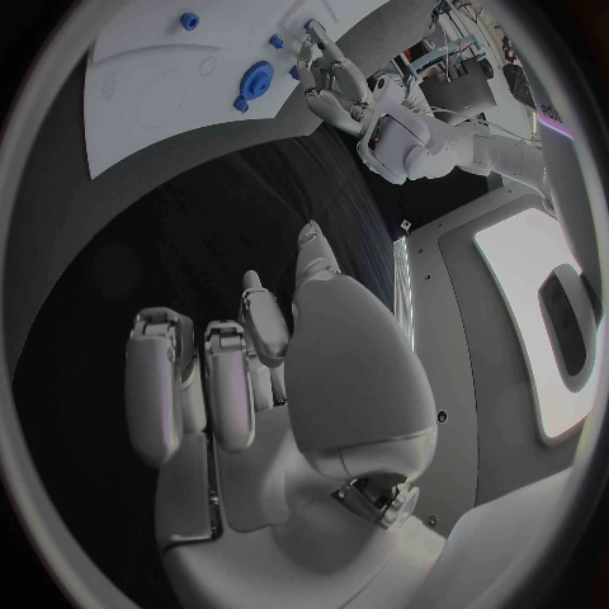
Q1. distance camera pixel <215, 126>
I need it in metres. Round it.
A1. 0.21 m

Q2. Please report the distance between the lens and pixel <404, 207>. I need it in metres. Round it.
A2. 2.68 m

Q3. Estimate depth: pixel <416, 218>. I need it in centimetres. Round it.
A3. 269 cm

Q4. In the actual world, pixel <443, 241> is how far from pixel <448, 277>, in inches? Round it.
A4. 30 in

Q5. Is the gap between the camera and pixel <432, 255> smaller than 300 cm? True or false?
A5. True

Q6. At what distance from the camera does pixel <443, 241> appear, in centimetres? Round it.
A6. 205 cm

